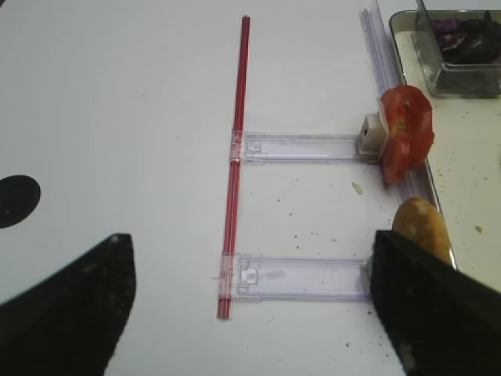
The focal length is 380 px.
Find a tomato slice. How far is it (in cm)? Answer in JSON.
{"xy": [395, 156], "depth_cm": 34.5}
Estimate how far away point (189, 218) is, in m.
0.36
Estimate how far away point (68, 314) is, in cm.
8.1
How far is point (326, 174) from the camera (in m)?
0.39
